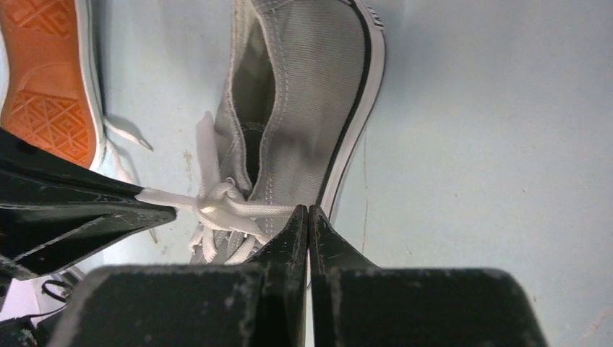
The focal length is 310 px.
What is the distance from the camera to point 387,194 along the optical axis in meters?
0.179

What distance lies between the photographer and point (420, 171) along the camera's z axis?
166 millimetres

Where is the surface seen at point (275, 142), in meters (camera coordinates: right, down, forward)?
(-0.017, -0.015, 0.155)

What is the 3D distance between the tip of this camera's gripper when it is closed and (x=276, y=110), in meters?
0.050

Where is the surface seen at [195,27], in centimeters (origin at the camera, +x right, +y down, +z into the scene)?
(-8.5, -11.0, 23.1)

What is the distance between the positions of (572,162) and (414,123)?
6.8 cm

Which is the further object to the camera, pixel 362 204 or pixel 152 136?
pixel 152 136

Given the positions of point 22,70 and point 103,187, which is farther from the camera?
point 22,70

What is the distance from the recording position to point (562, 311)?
0.475 feet

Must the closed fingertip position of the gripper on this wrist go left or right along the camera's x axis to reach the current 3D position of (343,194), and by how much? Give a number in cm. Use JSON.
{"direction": "right", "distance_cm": 2.2}

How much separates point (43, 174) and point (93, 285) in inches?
6.53

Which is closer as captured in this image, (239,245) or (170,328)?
(170,328)

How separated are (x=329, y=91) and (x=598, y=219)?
12.7cm

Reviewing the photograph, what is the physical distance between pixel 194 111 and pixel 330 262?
0.212m

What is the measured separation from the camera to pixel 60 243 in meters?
0.179

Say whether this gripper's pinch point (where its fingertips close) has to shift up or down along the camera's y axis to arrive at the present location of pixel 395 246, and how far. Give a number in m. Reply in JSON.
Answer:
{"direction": "down", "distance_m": 0.025}

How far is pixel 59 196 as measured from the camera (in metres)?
0.156

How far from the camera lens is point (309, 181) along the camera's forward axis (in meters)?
0.168

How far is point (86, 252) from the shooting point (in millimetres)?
185

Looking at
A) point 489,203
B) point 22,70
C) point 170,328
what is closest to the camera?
point 170,328

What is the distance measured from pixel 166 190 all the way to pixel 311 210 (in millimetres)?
220

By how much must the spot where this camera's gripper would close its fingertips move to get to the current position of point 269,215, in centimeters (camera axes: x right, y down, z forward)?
(-1.9, 0.3, 0.6)

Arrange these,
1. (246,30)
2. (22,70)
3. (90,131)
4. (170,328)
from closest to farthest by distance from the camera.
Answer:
(170,328)
(246,30)
(22,70)
(90,131)

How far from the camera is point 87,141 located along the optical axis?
0.325 meters

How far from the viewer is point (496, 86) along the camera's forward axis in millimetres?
138

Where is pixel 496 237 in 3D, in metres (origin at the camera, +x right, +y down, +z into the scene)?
(0.093, 0.031, 0.153)

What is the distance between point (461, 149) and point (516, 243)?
0.172 feet
